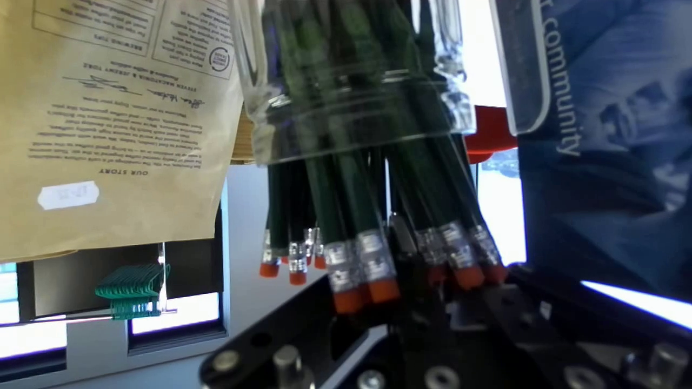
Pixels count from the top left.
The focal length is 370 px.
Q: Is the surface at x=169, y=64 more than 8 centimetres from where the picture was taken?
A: yes
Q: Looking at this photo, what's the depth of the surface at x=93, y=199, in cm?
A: The depth is 19.6 centimetres.
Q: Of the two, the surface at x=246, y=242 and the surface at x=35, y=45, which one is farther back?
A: The surface at x=246, y=242, by depth.
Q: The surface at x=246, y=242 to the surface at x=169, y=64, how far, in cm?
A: It's about 419.3 centimetres.
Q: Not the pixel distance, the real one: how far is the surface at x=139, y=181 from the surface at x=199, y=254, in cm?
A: The distance is about 304.2 centimetres.
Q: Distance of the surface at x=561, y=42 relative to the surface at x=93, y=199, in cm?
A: Just about 21.8 centimetres.
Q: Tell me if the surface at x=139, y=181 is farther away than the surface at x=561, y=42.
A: yes
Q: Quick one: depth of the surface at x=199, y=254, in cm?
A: 302.4 centimetres from the camera.
